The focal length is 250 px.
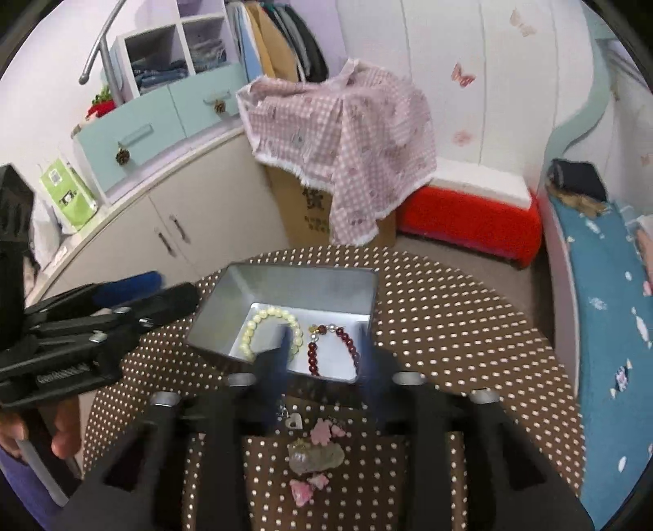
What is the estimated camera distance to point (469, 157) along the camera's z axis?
112.4cm

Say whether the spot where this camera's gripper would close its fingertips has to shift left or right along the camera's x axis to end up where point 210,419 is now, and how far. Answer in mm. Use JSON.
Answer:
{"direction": "left", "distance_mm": 33}

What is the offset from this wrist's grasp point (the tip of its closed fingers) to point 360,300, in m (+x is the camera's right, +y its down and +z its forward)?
(0.034, -0.011, 0.097)

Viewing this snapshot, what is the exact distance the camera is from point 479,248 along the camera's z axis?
1.11 metres

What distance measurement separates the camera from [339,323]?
24.4 cm

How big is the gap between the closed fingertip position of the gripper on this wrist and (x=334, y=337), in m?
0.11

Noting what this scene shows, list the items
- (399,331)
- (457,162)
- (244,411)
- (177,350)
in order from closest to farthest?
(244,411) → (399,331) → (177,350) → (457,162)

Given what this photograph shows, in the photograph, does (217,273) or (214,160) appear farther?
(214,160)

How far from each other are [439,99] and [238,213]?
3.822ft

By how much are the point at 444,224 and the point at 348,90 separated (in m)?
0.79

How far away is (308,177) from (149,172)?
574mm

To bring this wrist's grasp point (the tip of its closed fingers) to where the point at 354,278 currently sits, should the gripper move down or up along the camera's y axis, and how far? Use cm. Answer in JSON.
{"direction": "up", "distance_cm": 3.1}

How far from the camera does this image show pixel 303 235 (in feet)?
3.91

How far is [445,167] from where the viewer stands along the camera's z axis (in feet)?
3.66

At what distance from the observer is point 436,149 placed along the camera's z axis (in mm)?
1201

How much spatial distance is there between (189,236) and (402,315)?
808 millimetres

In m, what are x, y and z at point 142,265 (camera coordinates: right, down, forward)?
(-0.582, -0.022, 0.671)

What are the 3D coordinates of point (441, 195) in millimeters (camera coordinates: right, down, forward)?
(560, -357, 1050)

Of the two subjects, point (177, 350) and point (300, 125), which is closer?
point (177, 350)

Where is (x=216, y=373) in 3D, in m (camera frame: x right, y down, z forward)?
(-0.108, 0.104, 0.227)

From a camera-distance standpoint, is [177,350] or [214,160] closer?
[177,350]

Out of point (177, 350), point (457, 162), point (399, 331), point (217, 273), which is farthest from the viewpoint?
point (457, 162)

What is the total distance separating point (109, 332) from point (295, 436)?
6.37 inches

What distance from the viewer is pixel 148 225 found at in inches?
25.88

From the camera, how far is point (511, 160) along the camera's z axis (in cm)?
98.1

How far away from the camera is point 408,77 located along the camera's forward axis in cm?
98.1

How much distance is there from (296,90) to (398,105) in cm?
42.9
